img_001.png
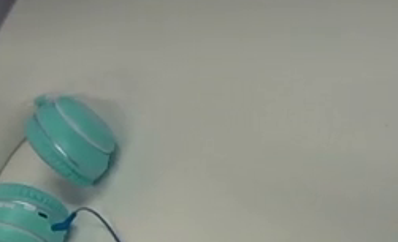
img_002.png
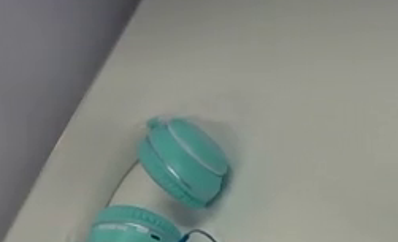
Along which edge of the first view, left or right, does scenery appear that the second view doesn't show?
Right
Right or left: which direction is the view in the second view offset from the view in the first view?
Left
